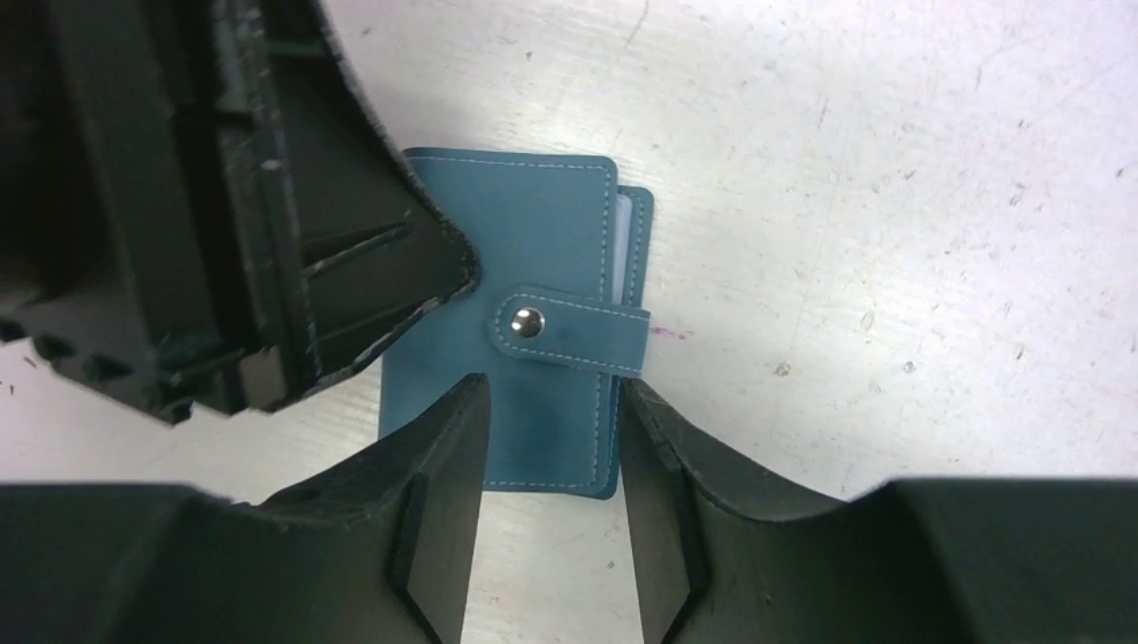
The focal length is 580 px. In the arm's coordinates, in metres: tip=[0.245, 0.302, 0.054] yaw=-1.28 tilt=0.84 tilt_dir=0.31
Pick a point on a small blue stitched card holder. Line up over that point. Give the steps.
Small blue stitched card holder: at (546, 329)
Going straight down, the gripper lands at: (555, 377)
Gap right in the image ~ -0.002 m
Gap up in the image ~ 0.015 m
Image right, in the arm's axes = (cos(yaw), sin(yaw)) = (cos(-1.28), sin(-1.28)) = (0.287, -0.958)
Image up, in the arm's axes = (-sin(yaw), cos(yaw)) = (0.958, 0.287)
Move = gap right * image right + gap up * image up = -0.002 * (0.287, -0.958) + 0.015 * (0.958, 0.287) = (0.014, 0.006) m
New position = tip + move = (0.245, 0.302) + (0.014, 0.006) = (0.259, 0.308) m
Distance to move = sqrt(0.014**2 + 0.006**2) = 0.015 m
Lined up before the move (within 0.02 m)? 0.015 < 0.02, so yes
